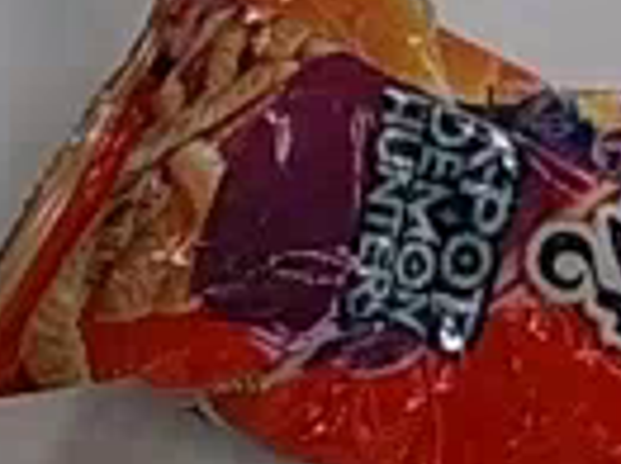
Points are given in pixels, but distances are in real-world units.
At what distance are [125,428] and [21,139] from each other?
93mm

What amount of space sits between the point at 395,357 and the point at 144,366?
46 millimetres

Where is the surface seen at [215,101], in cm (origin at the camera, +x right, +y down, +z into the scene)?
(-1.8, -2.6, 20.9)

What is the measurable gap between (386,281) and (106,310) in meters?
0.051

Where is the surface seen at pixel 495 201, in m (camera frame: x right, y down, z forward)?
(0.037, -0.006, 0.201)

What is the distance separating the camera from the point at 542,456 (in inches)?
7.76

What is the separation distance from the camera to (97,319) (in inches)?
7.58

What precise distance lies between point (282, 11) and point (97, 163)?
0.052m

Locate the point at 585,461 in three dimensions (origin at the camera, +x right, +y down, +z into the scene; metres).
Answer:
(0.054, 0.045, 0.195)

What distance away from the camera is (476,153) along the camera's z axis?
0.664 ft

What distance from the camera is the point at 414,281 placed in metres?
0.198

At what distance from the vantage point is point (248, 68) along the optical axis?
0.212 m

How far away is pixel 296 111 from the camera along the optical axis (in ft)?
0.668

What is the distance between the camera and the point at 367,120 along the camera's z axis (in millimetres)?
204

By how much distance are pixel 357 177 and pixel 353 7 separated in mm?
58

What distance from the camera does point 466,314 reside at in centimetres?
19.8

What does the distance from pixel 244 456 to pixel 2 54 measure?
0.145m

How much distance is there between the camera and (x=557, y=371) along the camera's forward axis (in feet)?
0.639
